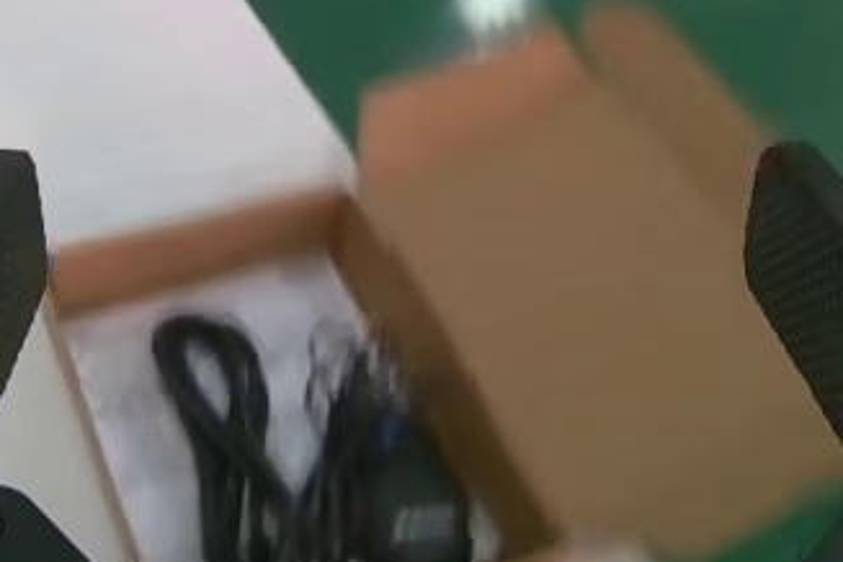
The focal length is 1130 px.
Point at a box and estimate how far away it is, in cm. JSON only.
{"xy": [529, 235], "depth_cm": 58.1}
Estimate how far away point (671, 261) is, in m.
0.56
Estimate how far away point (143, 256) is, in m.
0.59
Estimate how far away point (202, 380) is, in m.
0.57
